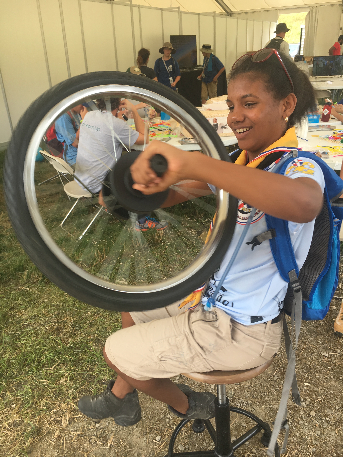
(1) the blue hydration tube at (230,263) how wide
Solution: About 1 cm.
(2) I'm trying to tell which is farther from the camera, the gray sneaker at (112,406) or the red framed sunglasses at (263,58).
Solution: The gray sneaker.
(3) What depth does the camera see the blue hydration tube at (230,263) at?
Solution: About 145 cm.
